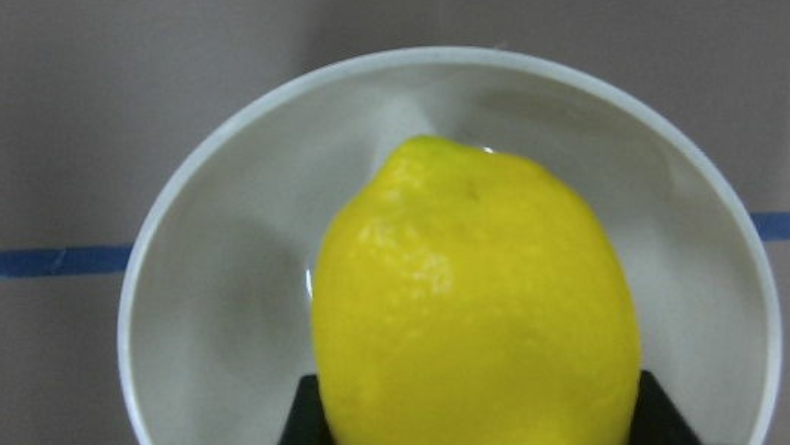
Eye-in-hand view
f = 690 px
What distance along the pointing axis separates the jaws from the bowl at (214, 346) (mm)? Leave out the unit. Answer: 29
does the gripper need to shift left to line up with the bowl at (214, 346)
Answer yes or no. Answer: yes
How far does the lemon at (475, 335) sit from the gripper fingertips (mm)? Leave out the unit. Answer: 49
